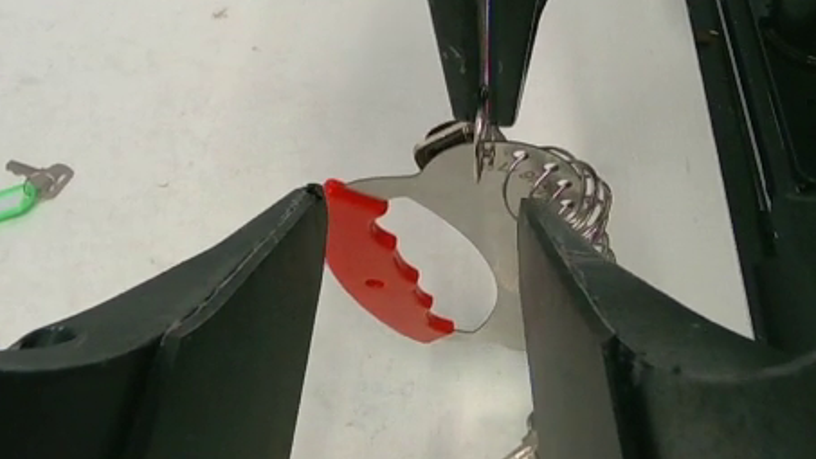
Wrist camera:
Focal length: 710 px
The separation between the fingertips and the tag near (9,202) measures 37.8 cm.
